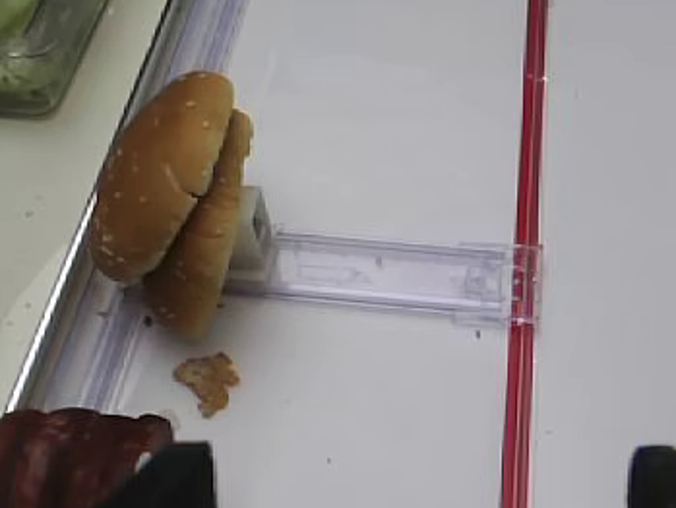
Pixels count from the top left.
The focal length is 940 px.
Seen from the camera, the crumb at 206,381 lies at a depth of 37.9 cm.
The camera is separated from the surface at 444,227 by 41.7 cm.
Along the camera's viewing axis, the surface at 442,148 is 44.5 cm out.
The surface at 107,338 is at a depth of 39.6 cm.
Between the surface at 566,66 and the surface at 460,258, the object deeper in the scene is the surface at 566,66.
The surface at 386,216 has a depth from the camera of 42.3 cm.
Measured from the camera, the surface at 425,183 is 43.3 cm away.
The straight-line distance between the surface at 425,183 and the crumb at 206,381 is 13.4 cm.
